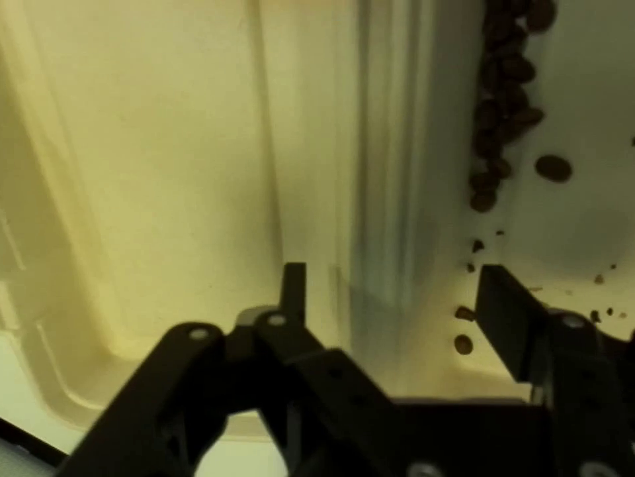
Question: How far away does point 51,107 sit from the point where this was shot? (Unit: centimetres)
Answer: The depth is 17.4 cm.

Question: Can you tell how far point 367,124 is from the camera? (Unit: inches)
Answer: Around 5.7 in.

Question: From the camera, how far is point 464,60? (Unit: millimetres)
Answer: It's roughly 151 mm from the lens.

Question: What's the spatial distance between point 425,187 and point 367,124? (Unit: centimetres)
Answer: About 2.8 cm.

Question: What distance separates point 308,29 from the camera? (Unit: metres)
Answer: Depth: 0.152 m.

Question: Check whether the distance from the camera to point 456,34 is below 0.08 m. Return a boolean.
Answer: False

